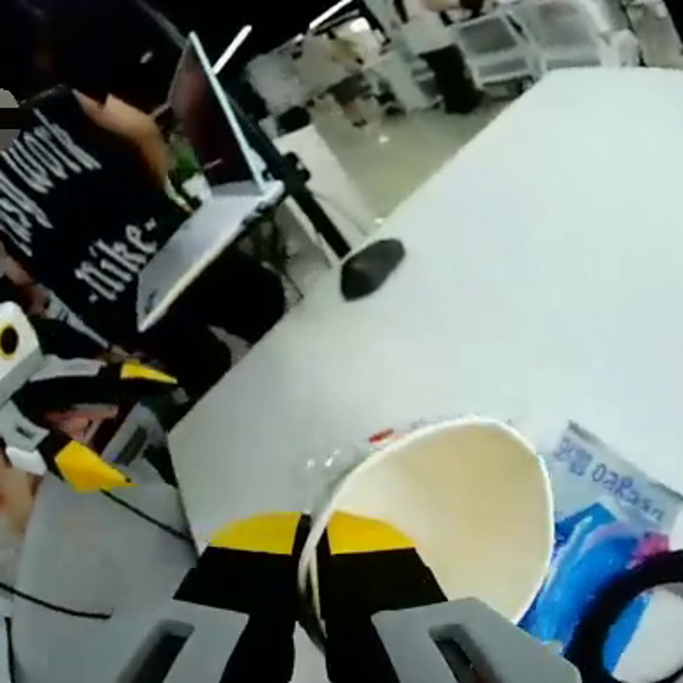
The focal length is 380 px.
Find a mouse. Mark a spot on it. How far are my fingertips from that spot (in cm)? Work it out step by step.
Where the fingertips would meet: at (331, 486), depth ~ 12.8 cm
Mouse: at (372, 264), depth ~ 44.7 cm
Ahead = object depth - fingertip depth = 44.7 - 12.8 = 31.9 cm
Right of the fingertips ~ 7.7 cm
Down from the fingertips ~ -13.9 cm
Total distance = sqrt(ahead**2 + right**2 + down**2) = sqrt(31.9**2 + 7.7**2 + (-13.9)**2) = 35.6 cm
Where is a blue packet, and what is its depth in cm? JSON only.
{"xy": [586, 547], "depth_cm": 12.5}
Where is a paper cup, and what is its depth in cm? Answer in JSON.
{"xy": [450, 508], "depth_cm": 12.2}
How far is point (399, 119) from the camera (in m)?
3.50
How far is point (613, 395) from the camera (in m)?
0.19
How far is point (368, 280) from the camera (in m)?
0.44
